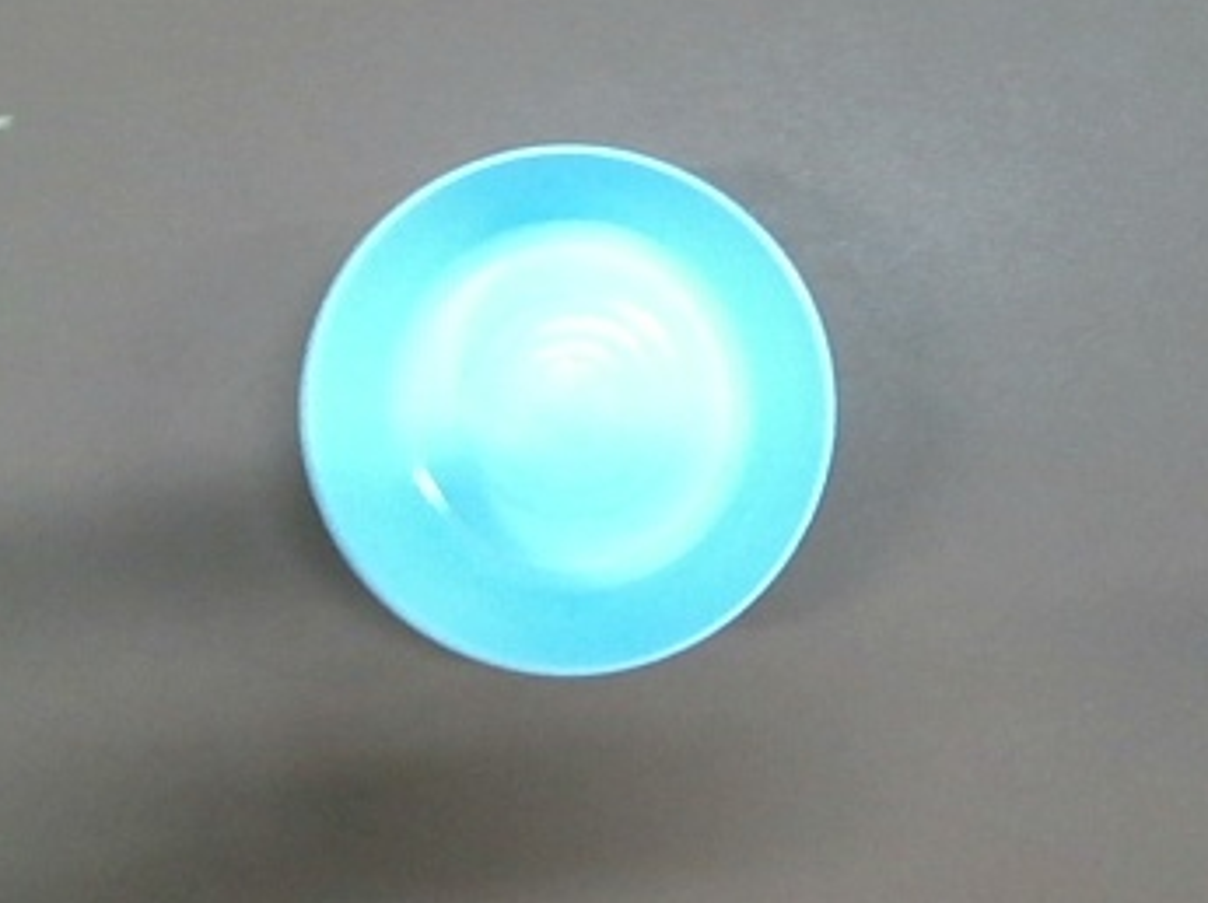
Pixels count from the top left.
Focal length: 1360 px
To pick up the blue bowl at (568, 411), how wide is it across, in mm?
roughly 126 millimeters
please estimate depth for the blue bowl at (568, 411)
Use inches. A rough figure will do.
roughly 14 inches
